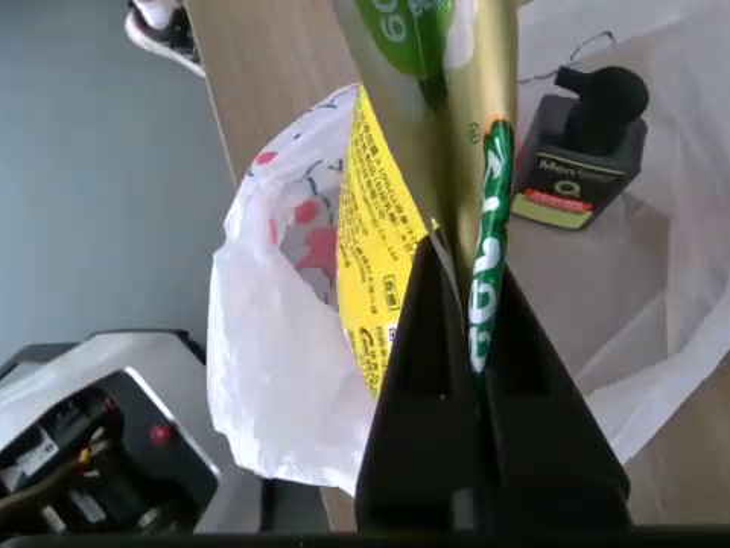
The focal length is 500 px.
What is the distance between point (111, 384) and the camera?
36.61 inches

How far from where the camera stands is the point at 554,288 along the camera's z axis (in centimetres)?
33.0

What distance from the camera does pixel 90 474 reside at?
869 mm

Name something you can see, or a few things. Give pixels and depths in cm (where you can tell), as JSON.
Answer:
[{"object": "bag", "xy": [277, 350]}, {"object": "packet", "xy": [382, 229], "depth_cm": 13.4}, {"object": "black bottle", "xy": [583, 145], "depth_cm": 26.6}]

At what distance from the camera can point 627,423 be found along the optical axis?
273 mm

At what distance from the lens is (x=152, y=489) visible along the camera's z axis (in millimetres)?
900

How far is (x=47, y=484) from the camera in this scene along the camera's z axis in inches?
32.11

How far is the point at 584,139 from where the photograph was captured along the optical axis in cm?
26.3

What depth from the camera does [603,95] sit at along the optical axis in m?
0.253
